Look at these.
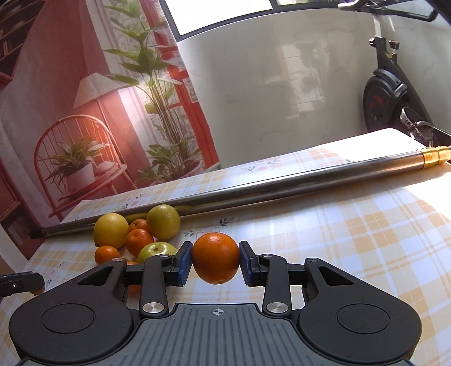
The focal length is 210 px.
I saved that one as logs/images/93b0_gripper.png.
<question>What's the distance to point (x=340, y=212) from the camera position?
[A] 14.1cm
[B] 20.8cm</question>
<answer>B</answer>
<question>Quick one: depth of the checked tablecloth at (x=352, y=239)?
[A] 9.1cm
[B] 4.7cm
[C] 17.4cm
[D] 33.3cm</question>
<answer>C</answer>
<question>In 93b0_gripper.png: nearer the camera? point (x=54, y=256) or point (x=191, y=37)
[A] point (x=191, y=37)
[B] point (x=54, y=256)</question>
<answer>B</answer>
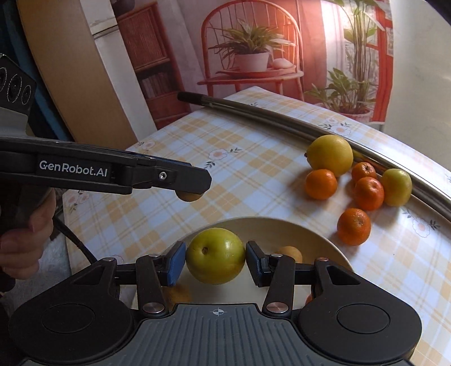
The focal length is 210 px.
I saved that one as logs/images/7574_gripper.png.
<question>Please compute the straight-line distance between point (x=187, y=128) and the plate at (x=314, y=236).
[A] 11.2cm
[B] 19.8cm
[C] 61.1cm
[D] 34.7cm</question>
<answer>D</answer>
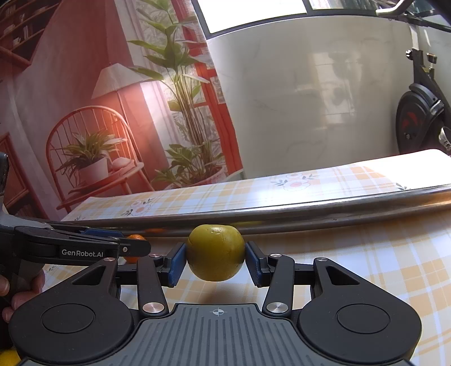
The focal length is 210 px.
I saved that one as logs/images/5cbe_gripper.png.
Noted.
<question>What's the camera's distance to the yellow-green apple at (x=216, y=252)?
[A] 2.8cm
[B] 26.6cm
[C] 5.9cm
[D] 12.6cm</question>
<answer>D</answer>
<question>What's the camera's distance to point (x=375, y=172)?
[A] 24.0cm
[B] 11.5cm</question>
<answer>A</answer>
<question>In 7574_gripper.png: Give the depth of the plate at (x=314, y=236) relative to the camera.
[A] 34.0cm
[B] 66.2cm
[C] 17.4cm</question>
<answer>C</answer>
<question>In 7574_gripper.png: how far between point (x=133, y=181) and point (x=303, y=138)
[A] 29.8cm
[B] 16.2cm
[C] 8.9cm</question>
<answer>A</answer>
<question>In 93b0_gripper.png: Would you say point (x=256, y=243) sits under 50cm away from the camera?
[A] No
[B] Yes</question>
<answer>B</answer>
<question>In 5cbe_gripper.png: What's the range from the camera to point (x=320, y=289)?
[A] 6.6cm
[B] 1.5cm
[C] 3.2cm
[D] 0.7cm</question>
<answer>A</answer>
